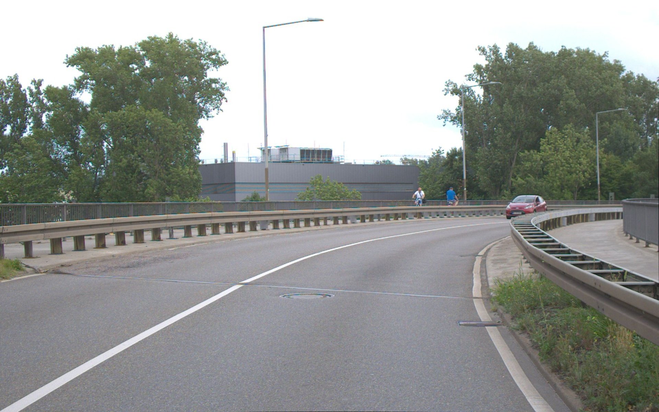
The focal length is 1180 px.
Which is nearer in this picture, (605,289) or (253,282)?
(605,289)

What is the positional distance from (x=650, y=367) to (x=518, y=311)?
249 inches

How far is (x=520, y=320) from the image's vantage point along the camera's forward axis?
13.2 metres

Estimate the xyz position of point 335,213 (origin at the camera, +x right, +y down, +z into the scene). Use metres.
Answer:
(0.32, 0.48, 47.94)

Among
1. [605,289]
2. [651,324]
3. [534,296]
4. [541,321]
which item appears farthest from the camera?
[534,296]

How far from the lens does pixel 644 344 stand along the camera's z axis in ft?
27.5

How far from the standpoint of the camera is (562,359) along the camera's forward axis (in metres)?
9.93

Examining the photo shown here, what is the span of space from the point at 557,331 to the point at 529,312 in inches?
95.4

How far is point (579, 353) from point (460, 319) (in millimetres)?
4308

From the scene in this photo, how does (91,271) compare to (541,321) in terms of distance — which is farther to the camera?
(91,271)

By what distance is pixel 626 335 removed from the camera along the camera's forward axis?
9468 millimetres

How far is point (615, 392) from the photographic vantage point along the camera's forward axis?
26.1ft

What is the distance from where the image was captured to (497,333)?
41.4 ft

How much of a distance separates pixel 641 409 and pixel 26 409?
411 cm

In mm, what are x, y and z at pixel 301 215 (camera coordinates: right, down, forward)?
(-945, 477, 42875)

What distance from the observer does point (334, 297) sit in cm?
1655

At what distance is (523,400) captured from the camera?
8701 mm

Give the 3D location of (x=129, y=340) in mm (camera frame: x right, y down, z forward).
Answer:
(-1960, 1363, 11639)

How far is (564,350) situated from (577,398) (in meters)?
1.45

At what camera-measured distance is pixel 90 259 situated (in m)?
22.2

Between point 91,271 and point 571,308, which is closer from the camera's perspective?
point 571,308

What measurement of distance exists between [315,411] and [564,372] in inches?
88.4

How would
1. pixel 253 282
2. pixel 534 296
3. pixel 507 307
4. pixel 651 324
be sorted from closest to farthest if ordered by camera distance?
pixel 651 324 < pixel 534 296 < pixel 507 307 < pixel 253 282
